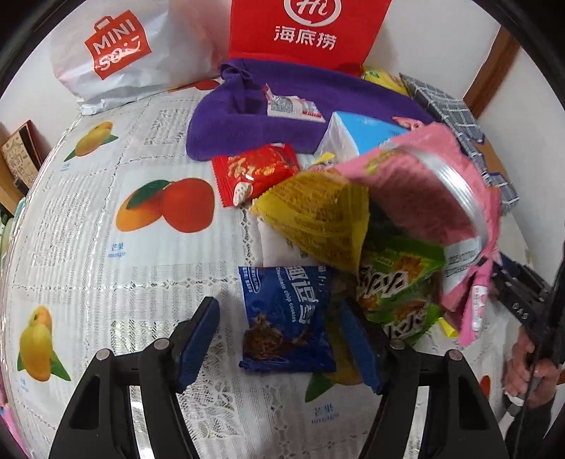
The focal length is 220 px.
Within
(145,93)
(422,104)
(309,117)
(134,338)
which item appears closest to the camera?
(134,338)

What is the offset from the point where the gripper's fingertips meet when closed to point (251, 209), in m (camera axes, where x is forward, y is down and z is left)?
(0.011, -0.058, 0.017)

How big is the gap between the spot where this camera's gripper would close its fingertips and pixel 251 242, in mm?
43

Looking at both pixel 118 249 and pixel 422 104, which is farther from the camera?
pixel 422 104

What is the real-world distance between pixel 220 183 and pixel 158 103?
19.9cm

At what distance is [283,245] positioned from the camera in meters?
0.13

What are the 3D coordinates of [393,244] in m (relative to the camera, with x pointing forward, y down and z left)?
(0.111, 0.000, -0.065)

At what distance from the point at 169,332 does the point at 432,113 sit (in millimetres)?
484

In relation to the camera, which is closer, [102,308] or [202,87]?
[102,308]

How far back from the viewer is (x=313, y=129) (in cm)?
16.6

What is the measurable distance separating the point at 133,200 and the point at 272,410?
177 mm

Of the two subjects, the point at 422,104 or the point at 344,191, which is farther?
the point at 422,104

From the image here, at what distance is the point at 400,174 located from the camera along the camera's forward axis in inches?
3.31

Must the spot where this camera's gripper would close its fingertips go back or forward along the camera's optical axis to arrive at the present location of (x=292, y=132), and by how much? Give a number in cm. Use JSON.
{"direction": "forward", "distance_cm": 3.5}

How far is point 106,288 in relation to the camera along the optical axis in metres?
0.11

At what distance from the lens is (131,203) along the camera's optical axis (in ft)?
0.47

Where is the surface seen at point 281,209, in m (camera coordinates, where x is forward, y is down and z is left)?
(0.108, -0.018, -0.001)

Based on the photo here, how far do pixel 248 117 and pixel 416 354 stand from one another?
186mm

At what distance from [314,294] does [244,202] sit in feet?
0.28

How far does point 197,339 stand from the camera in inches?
3.25

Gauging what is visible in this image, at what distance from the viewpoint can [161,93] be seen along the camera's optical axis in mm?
225

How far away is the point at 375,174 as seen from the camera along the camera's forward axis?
9.2 cm

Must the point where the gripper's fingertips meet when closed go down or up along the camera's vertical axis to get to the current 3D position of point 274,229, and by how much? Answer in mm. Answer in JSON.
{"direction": "up", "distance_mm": 45}

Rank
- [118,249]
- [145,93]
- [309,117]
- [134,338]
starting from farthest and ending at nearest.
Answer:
1. [145,93]
2. [309,117]
3. [118,249]
4. [134,338]

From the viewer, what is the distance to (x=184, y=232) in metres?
0.14

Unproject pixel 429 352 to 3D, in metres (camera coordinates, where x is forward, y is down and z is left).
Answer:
(0.118, 0.080, -0.112)

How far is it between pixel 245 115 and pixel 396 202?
0.430ft
